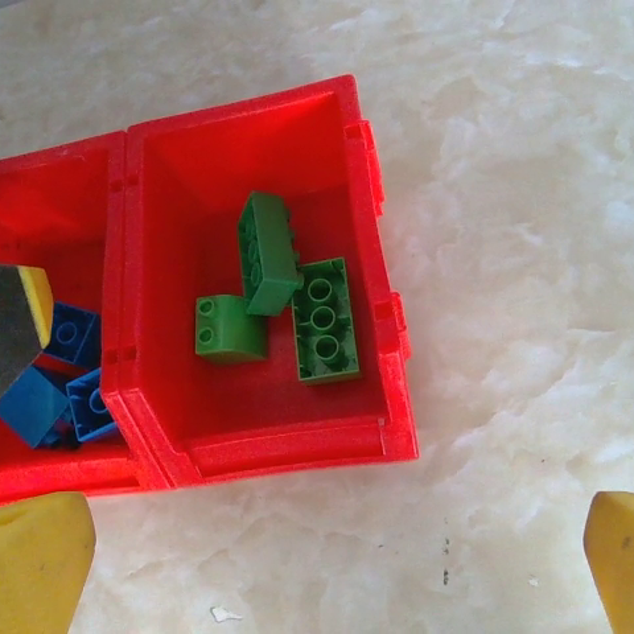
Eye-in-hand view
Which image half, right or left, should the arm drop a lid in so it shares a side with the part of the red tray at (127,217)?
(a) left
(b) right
a
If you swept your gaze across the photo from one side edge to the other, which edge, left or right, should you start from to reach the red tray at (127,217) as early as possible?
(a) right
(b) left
b
